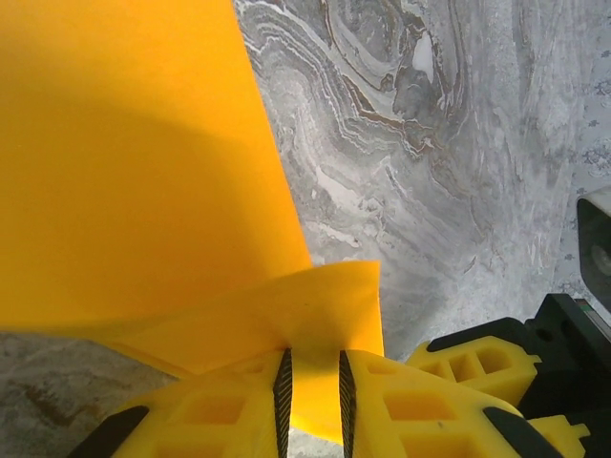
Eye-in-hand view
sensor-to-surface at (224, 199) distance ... 7.7 cm.
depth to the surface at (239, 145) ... 8.0 cm.
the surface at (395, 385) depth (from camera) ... 7.1 cm.
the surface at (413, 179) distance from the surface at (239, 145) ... 10.9 cm.
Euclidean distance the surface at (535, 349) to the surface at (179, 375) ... 12.9 cm.
